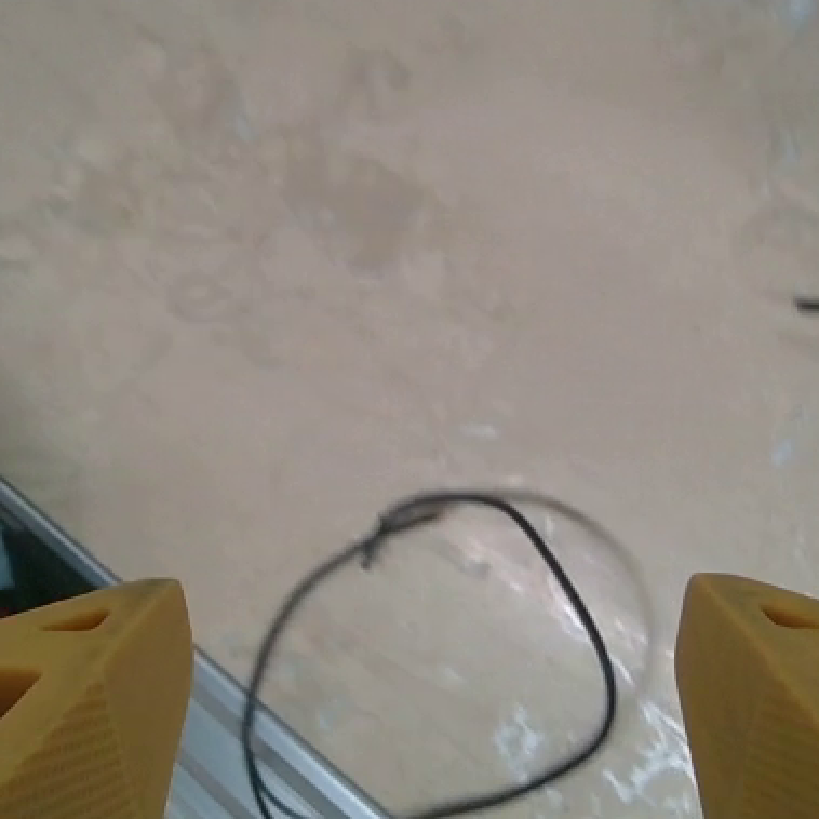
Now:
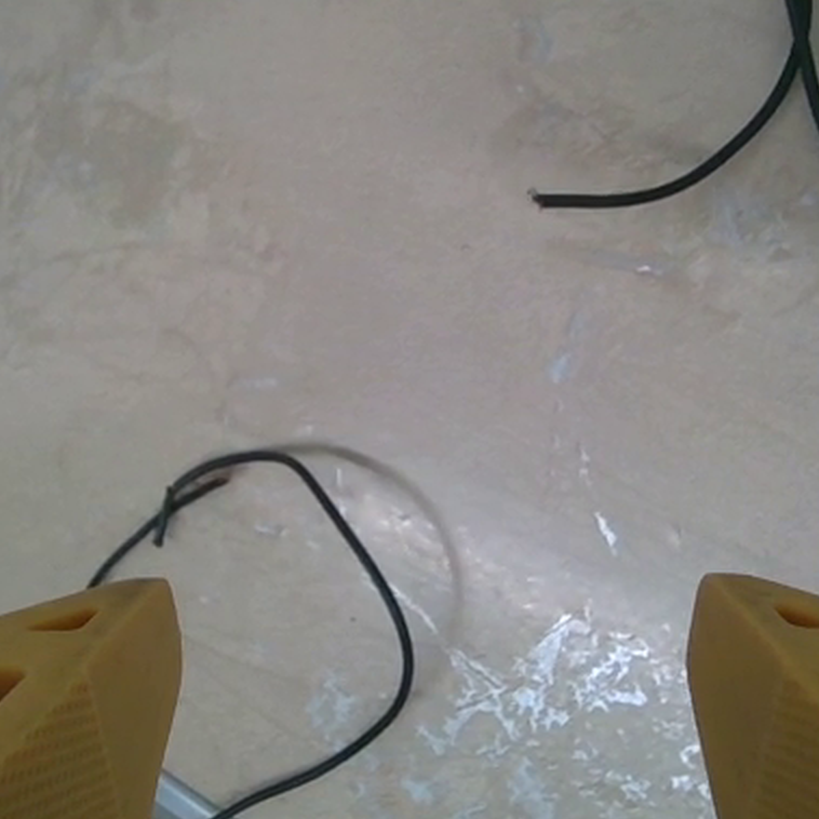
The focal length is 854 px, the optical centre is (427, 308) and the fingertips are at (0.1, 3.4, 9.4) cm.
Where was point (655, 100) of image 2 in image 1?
out of view
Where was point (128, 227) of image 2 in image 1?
[363, 274]
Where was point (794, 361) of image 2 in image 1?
out of view
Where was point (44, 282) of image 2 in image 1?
[276, 314]
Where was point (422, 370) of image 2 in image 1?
[643, 438]
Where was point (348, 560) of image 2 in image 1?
[551, 605]
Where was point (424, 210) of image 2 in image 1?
[659, 292]
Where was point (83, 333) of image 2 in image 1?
[308, 365]
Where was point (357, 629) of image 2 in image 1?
[552, 671]
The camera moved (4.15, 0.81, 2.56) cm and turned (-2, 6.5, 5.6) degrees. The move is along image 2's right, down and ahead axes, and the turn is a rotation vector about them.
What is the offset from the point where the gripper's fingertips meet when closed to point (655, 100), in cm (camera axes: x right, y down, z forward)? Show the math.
In image 1: out of view, so can't triangulate
Estimated depth ≈ 21.7 cm
Right of the camera = (x - centre x) × depth / focal length = (655 - 427) × 21.7 / 854 = 5.8 cm
Down from the camera = (y - centre y) × depth / focal length = (100 - 308) × 21.7 / 854 = -5.3 cm
From the fingertips = (right, down, depth) - fingertips = (5.8, -5.3, 21.7) - (0.1, 3.4, 9.4) = (5.7, -8.7, 12.3) cm
Between the fingers? no
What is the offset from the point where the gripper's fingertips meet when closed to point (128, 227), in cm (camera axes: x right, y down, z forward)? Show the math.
In image 1: (363, 274)
Lens distortion: small
Corrected for the turn = (363, 274) rotated by (2, -6.5, -5.6) degrees = (260, 255)
Shift in x = 260 - 128 = 132 px
Pixels from centre = 260 - 427 = -167 px
Depth = (focal length × move right - pixels from centre × move ahead) / shift = (854 × 4.15 - (-167) × 2.56) / 132 = (3544.1 - (-427.52)) / 132 = 3971.62 / 132 = 30.1 cm
Right of the camera = (x - centre x) × depth / focal length = (128 - 427) × 30.1 / 854 = -10.5 cm
Down from the camera = (y - centre y) × depth / focal length = (227 - 308) × 30.1 / 854 = -2.9 cm
From the fingertips = (right, down, depth) - fingertips = (-10.5, -2.9, 30.1) - (0.1, 3.4, 9.4) = (-10.6, -6.3, 20.7) cm
Between the fingers? no
